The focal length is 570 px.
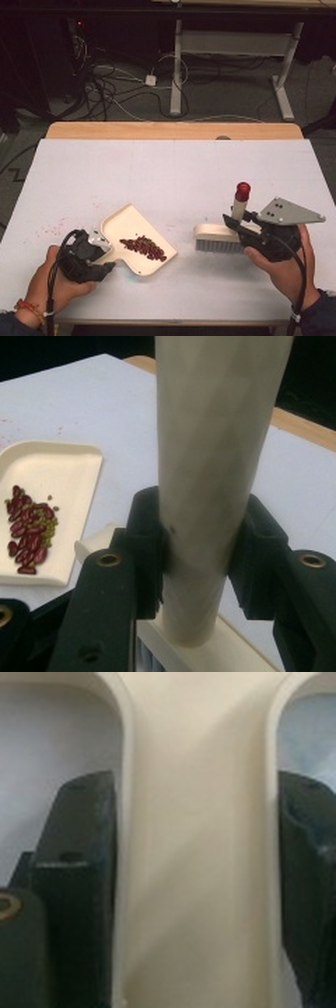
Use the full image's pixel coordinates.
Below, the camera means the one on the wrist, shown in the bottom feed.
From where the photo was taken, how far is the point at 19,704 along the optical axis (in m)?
0.115

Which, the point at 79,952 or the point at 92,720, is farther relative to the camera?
the point at 92,720

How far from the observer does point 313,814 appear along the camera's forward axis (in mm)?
85

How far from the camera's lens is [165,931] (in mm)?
98

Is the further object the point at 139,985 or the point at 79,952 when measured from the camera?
the point at 139,985

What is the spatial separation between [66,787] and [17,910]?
3.1 cm

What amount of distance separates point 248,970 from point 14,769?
6.0 centimetres

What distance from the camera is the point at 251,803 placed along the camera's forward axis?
10.3 cm

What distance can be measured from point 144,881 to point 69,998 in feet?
0.102

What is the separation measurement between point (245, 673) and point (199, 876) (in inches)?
1.55

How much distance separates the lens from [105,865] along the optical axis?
72 millimetres

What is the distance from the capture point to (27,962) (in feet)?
0.195

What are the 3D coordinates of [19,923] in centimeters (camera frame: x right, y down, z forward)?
(-1.7, 1.0, 6.6)

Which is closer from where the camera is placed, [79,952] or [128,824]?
[79,952]

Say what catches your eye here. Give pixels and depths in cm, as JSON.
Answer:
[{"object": "dustpan", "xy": [201, 806], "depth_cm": 10.2}]

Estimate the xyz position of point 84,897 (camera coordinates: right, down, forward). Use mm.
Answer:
(-11, 7, 71)

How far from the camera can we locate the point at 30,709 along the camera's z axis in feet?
0.377

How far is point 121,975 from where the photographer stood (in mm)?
93
